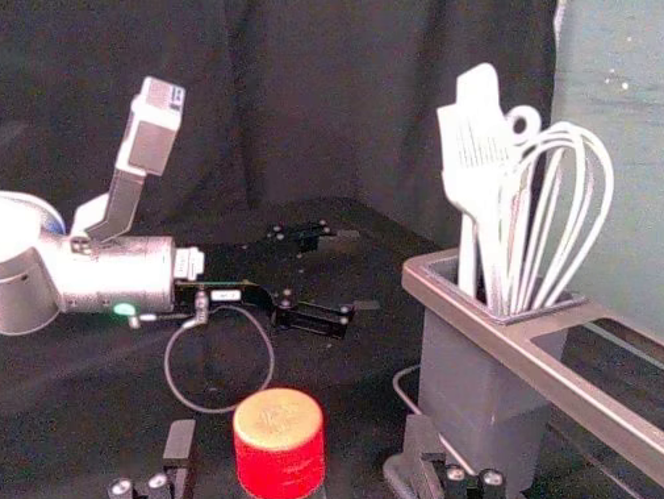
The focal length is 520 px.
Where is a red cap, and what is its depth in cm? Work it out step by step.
Location: (279, 445)
Edge pixels: (233, 445), (325, 445)
Size in pixels = 325 − 233 = 92 px
Physical size ≈ 2.9 cm
Depth = focal length × physical size / size in pixels = 520 × 2.9 / 92 = 16.4 cm
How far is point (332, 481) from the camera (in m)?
0.35
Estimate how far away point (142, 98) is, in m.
0.28
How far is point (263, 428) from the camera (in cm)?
16.1
